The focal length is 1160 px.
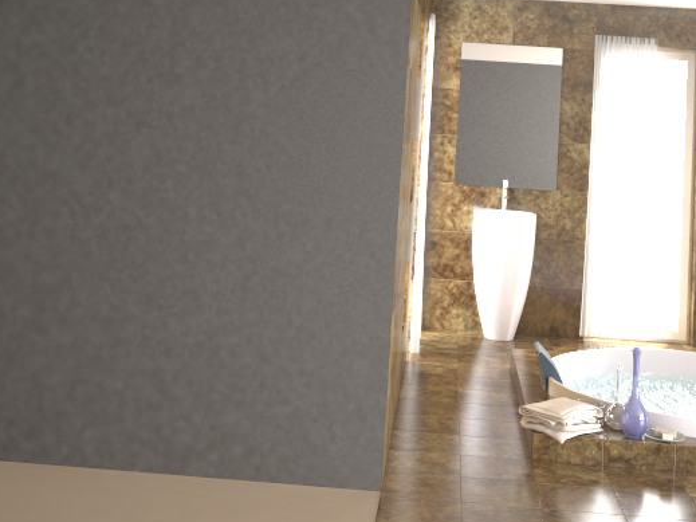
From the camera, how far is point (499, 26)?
8680 millimetres

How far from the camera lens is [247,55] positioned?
5.07 meters

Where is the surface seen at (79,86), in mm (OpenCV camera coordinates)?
(-1188, -761, 5150)

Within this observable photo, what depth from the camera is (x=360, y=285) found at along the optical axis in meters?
5.14

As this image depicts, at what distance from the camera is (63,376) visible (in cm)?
530

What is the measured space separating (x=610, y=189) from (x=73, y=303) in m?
4.72

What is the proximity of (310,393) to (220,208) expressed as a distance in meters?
0.87

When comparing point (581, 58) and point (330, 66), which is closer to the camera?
point (330, 66)

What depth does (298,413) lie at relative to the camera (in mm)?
5232

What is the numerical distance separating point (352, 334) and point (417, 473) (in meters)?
0.76

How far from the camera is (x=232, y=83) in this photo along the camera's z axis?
5086 mm

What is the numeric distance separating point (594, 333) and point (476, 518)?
4113 mm

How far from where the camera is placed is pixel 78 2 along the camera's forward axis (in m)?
5.11

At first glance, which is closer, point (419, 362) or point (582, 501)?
point (582, 501)

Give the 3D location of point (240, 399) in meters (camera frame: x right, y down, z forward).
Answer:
(-0.45, 0.56, 5.24)

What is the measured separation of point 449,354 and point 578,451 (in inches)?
92.4

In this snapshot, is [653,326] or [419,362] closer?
[419,362]

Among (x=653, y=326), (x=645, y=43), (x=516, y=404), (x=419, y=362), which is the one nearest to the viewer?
(x=516, y=404)

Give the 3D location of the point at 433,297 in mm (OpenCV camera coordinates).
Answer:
(645, 255, 8973)

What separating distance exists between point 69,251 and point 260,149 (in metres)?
0.94

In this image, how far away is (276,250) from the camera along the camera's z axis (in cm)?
515

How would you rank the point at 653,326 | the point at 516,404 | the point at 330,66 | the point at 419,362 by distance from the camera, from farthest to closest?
the point at 653,326
the point at 419,362
the point at 516,404
the point at 330,66

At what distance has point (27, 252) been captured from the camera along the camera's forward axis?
5.26 metres
